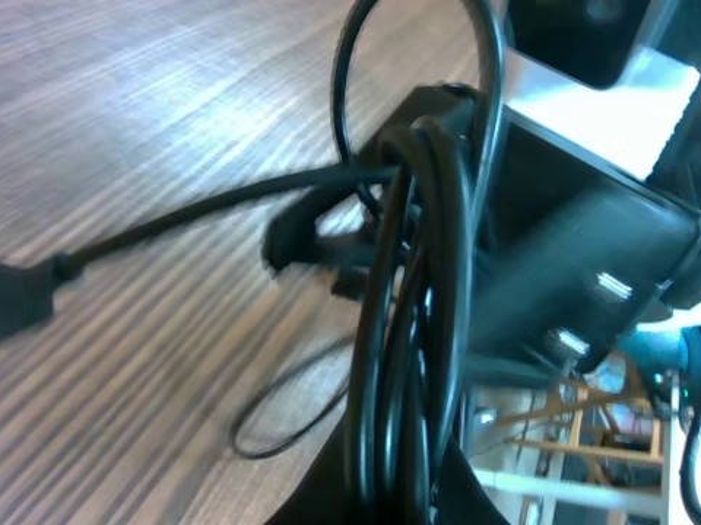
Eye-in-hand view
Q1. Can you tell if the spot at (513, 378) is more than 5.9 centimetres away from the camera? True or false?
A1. true

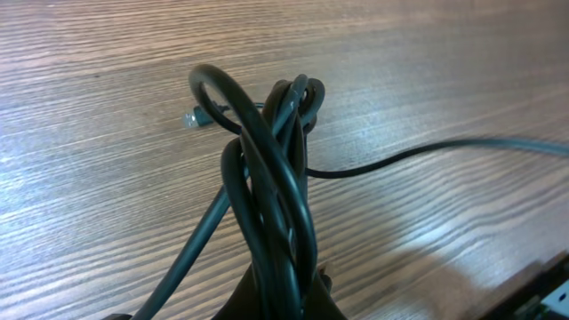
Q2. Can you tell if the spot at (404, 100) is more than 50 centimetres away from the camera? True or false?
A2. false

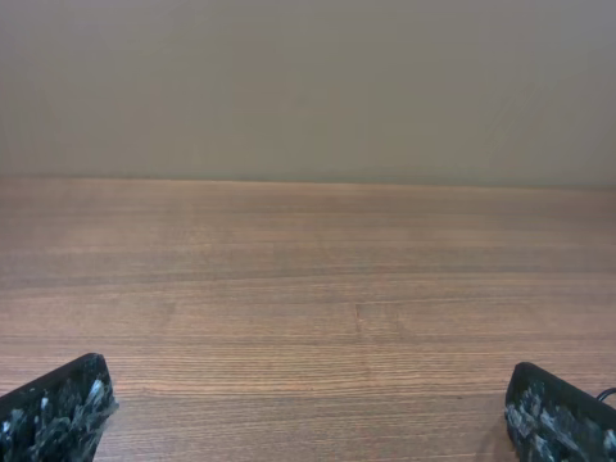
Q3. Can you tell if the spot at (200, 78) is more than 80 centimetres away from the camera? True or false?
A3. false

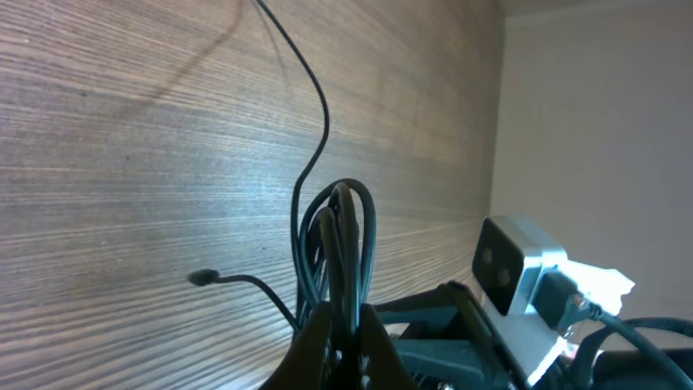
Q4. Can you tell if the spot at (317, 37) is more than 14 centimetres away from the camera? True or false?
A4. true

